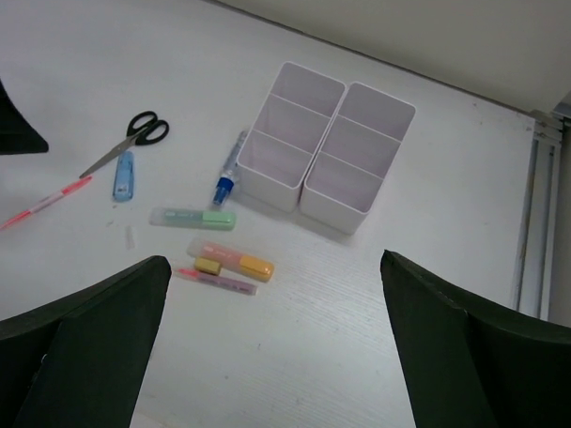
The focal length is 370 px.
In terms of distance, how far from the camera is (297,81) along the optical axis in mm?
520

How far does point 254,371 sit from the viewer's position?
44.3 centimetres

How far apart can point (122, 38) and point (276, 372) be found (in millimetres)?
656

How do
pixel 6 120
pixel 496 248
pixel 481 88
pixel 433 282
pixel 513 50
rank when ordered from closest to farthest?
pixel 433 282 < pixel 6 120 < pixel 496 248 < pixel 513 50 < pixel 481 88

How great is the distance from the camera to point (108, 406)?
10.0 cm

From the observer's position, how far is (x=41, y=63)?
0.654 m

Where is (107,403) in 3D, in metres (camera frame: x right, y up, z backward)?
(-0.048, -0.051, -0.099)

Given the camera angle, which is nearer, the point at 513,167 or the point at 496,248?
the point at 496,248

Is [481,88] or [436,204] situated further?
[481,88]

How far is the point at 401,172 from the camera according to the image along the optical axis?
598mm

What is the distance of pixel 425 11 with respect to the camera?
0.628m

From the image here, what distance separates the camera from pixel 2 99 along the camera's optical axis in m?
0.388

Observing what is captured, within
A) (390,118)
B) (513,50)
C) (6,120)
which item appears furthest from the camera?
(513,50)

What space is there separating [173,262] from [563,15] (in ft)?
2.223

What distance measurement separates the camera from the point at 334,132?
511mm

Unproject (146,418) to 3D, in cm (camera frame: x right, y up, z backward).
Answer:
(-15.5, -22.8, -41.1)

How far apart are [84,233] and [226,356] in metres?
0.259

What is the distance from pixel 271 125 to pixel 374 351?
1.119ft

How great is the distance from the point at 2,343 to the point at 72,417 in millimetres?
29

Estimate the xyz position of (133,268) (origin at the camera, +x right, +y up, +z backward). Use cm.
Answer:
(-5.1, -1.8, -12.5)

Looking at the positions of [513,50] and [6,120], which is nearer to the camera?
[6,120]

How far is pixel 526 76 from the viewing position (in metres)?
0.645

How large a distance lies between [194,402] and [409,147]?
496 mm
